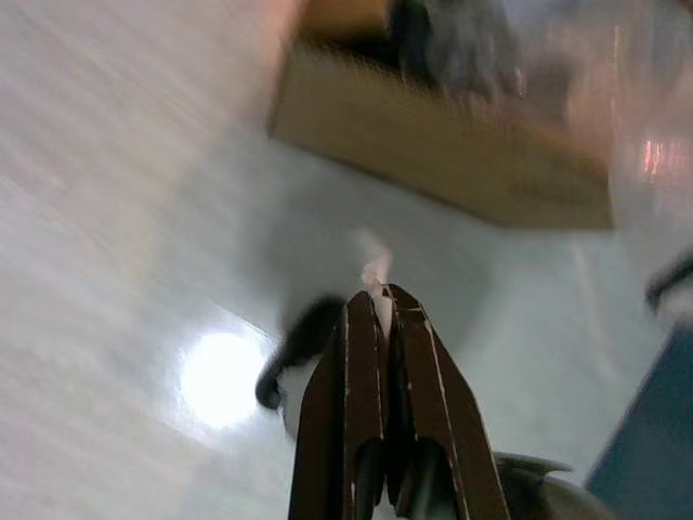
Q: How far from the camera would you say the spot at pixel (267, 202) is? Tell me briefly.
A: Somewhere near 0.605 m.
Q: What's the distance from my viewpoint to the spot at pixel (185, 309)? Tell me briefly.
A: The camera is 0.594 m from the spot at pixel (185, 309).
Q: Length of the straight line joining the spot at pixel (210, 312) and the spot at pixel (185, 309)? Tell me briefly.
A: roughly 0.033 m
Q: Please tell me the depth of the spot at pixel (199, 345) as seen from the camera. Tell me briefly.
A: Roughly 0.603 m from the viewpoint.
